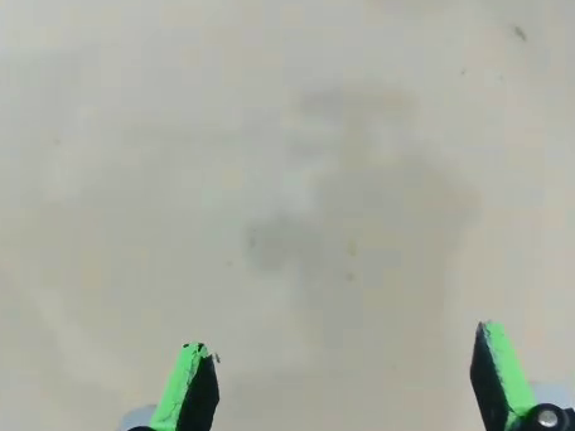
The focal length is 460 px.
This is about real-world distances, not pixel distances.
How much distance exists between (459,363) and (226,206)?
236 millimetres

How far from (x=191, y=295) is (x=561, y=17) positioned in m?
0.412

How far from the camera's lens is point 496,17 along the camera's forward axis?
34.2 centimetres

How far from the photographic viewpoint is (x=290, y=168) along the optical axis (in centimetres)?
36.5

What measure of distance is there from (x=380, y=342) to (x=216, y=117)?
22.8 centimetres

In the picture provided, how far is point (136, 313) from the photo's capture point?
1.252ft

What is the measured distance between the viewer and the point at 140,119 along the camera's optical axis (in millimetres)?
375

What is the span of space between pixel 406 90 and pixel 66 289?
34.5cm

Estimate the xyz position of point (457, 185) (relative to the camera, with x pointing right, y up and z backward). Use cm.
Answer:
(13.6, 2.5, -35.2)

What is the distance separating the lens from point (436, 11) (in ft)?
1.138

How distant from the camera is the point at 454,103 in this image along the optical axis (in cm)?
35.0

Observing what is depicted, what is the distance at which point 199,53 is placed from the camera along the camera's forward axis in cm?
36.7

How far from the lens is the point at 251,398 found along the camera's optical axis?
375 mm

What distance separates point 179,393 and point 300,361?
0.906 feet

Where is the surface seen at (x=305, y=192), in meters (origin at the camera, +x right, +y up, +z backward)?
(0.015, 0.019, -0.364)

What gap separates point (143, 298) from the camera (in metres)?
0.381

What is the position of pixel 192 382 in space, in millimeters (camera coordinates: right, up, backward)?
(-24, -43, -113)

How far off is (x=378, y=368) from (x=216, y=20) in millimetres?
322
